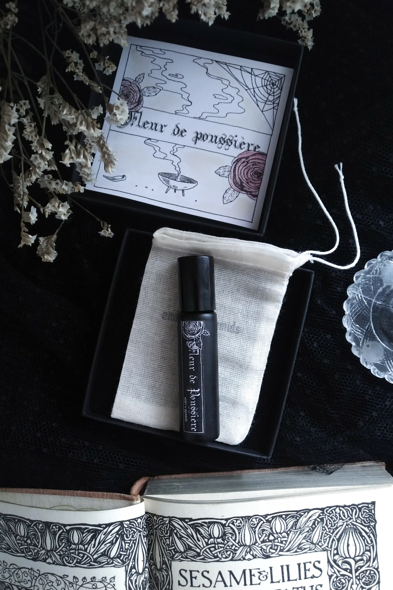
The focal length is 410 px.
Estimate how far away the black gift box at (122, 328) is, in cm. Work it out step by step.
Edges: (152, 235), (107, 423)
Actual size ≈ 10.5 cm
Size in pixels = √((152 - 107)² + (423 - 235)²) = 193 px
Depth = focal length · actual size / size in pixels = 410 · 10.5 / 193 = 22.3 cm
